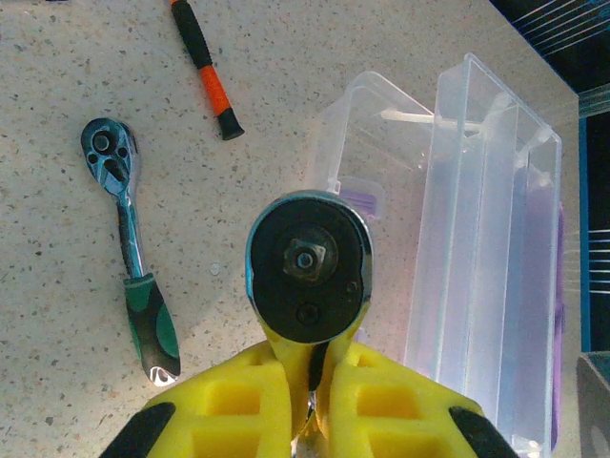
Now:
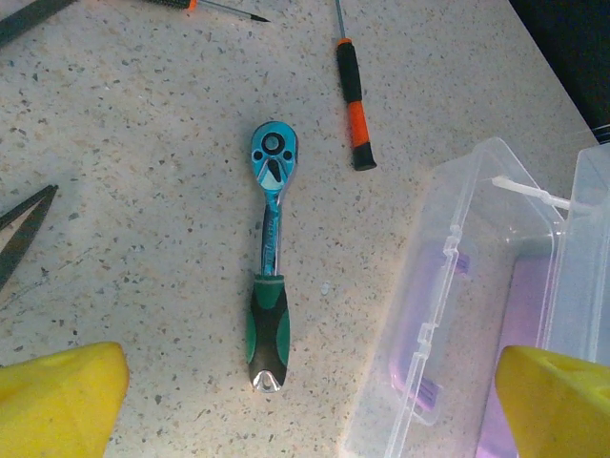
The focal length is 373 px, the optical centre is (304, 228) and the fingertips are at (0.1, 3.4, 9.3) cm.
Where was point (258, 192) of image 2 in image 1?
[107, 195]
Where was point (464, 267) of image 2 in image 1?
[371, 208]
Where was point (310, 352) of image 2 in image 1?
[211, 333]
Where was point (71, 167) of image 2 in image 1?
out of view
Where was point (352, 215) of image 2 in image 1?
[231, 187]
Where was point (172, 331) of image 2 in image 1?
[47, 355]
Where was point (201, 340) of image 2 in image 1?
[83, 354]
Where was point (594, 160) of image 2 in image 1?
[453, 82]
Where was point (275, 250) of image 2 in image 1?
[137, 251]
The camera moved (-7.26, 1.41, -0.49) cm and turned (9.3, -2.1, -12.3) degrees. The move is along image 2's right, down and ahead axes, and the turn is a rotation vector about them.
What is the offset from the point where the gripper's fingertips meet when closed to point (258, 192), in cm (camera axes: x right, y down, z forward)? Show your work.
Same point in image 1: (107, 195)
Lens distortion: small
With the camera's turn undone = (107, 195) rotated by (-9.3, 2.1, 12.3) degrees = (131, 217)
Disparity in x = 131 - 258 = -127 px
Pixels from centre = 131 - 304 = -173 px
Depth = (focal length * move right - pixels from centre * move ahead) / disparity = (373 * (-7.26) - (-173) * (-0.49)) / (-127) = (-2707.98 - 84.77) / (-127) = -2792.75 / (-127) = 22.0 cm
Right of the camera = (x - centre x) * depth / focal length = (258 - 304) * 22.0 / 373 = -2.7 cm
Down from the camera = (y - centre y) * depth / focal length = (192 - 228) * 22.0 / 373 = -2.1 cm
From the fingertips = (right, down, depth) - fingertips = (-2.7, -2.1, 22.0) - (0.1, 3.4, 9.3) = (-2.8, -5.5, 12.7) cm
Between the fingers? no
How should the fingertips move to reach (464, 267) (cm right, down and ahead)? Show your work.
Same point in image 1: (371, 208)
Lens distortion: small
With the camera's turn undone = (371, 208) rotated by (-9.3, 2.1, 12.3) degrees = (382, 285)
Disparity in x = 382 - 464 = -82 px
Pixels from centre = 382 - 304 = 78 px
Depth = (focal length * move right - pixels from centre * move ahead) / disparity = (373 * (-7.26) - 78 * (-0.49)) / (-82) = (-2707.98 - (-38.22)) / (-82) = -2669.76 / (-82) = 32.6 cm
Right of the camera = (x - centre x) * depth / focal length = (464 - 304) * 32.6 / 373 = 14.0 cm
Down from the camera = (y - centre y) * depth / focal length = (267 - 228) * 32.6 / 373 = 3.4 cm
From the fingertips = (right, down, depth) - fingertips = (14.0, 3.4, 32.6) - (0.1, 3.4, 9.3) = (13.9, 0.0, 23.3) cm
Between the fingers? no
